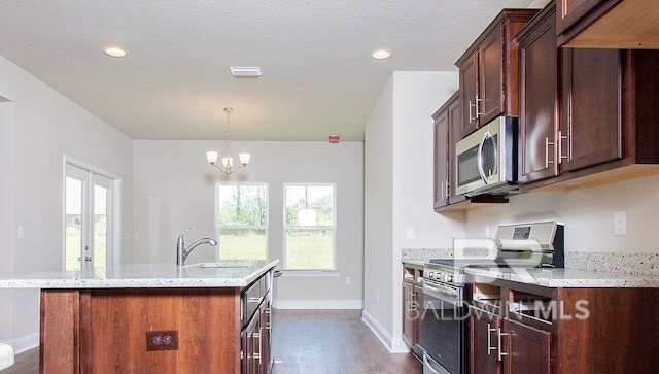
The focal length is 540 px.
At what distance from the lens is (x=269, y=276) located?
393cm

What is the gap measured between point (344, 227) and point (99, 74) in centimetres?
445

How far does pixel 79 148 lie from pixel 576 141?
215 inches

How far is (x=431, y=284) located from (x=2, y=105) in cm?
389

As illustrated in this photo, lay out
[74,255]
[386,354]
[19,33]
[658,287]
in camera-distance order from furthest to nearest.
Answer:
[74,255]
[386,354]
[19,33]
[658,287]

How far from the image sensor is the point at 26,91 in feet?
16.0

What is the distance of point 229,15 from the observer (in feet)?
11.9

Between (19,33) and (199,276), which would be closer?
(199,276)

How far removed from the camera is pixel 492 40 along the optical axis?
3.12 m

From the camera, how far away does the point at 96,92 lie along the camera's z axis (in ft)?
18.2

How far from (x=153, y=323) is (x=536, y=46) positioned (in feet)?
7.32

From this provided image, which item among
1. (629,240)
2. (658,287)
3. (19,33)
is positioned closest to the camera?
(658,287)

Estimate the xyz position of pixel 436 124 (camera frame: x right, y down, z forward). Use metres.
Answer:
(0.94, -0.55, 4.75)

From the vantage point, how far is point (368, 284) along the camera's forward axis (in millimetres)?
6508

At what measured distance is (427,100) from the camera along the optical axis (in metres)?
4.91

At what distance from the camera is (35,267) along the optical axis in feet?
16.3

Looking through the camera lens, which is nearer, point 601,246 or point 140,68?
point 601,246

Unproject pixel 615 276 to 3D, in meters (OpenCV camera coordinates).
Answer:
(1.22, 0.38, 2.30)

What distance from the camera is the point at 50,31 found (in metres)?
3.89

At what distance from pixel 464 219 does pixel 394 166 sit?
2.62 feet

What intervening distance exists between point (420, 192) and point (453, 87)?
3.35 ft

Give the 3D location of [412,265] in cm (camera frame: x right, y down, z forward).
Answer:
(68, 64, 441)
